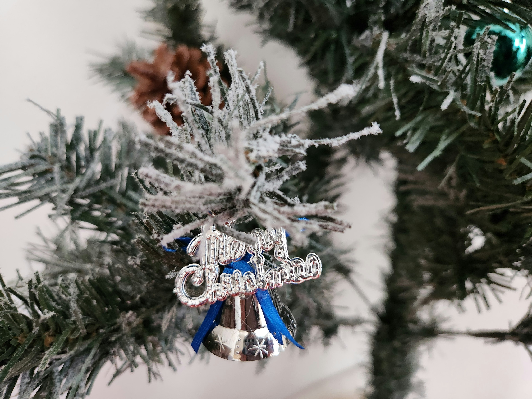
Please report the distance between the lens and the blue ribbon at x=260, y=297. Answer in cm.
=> 16.1 cm.
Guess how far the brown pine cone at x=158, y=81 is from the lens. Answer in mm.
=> 205 mm.
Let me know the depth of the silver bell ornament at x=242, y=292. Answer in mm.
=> 142 mm.
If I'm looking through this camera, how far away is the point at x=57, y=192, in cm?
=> 16.2 cm.
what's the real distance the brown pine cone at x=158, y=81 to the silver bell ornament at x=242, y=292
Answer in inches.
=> 4.9 in.
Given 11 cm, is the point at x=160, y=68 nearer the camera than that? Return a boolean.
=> False
